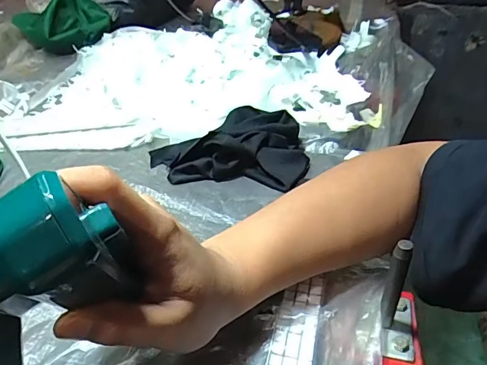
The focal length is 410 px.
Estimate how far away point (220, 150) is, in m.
0.482
